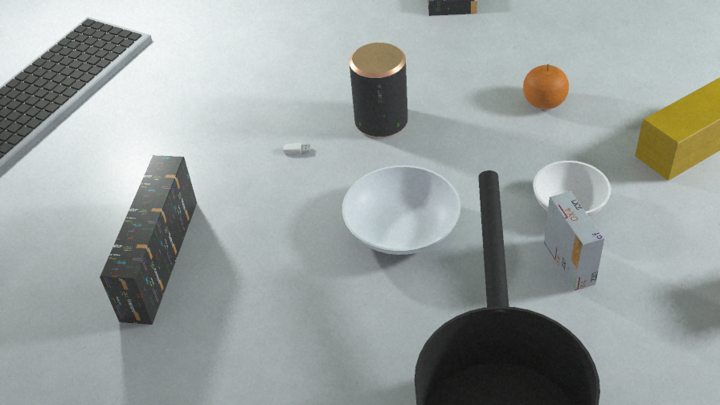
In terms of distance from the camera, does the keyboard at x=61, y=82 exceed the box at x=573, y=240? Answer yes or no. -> yes
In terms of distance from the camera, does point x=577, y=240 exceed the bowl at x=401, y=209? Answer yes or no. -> no
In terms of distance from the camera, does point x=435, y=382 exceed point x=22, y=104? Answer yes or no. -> no
